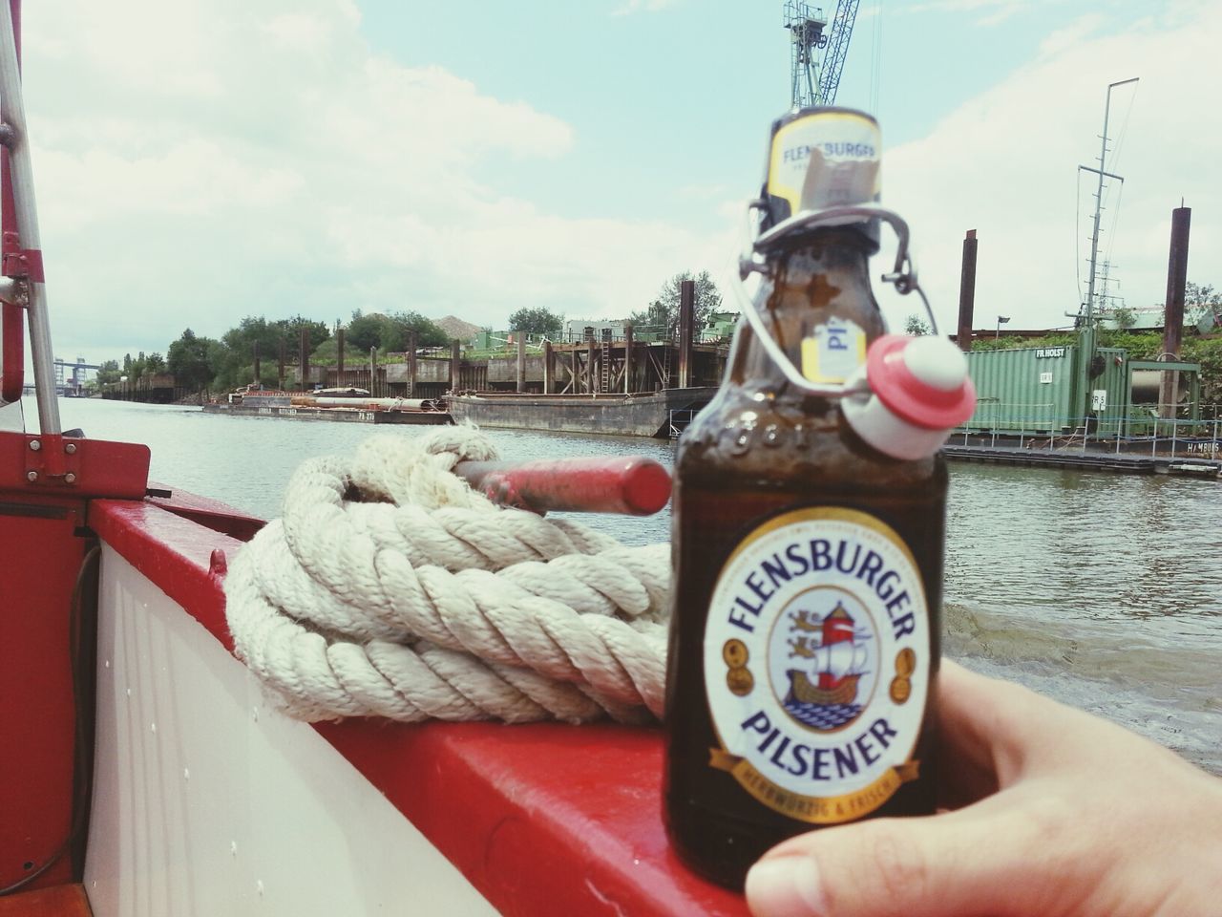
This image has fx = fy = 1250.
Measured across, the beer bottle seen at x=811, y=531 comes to 7 cm.
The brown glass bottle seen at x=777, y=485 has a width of 7 cm.
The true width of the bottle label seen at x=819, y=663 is 6 cm.
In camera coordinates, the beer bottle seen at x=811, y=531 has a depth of 31 cm.
